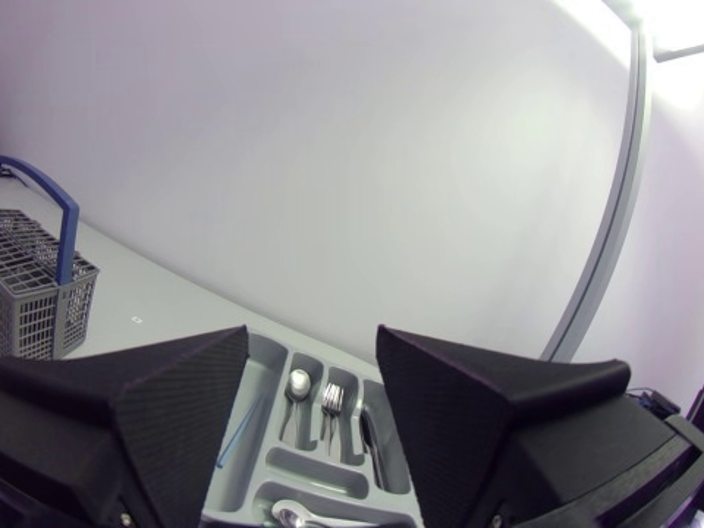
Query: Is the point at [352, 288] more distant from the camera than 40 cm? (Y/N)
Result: Y
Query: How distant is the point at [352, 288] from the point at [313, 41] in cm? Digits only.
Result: 59.9
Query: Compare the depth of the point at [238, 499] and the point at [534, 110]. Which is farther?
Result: point at [534, 110]
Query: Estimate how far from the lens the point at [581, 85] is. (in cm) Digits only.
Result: 72.2
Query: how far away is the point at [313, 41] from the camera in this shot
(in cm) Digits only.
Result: 65.6
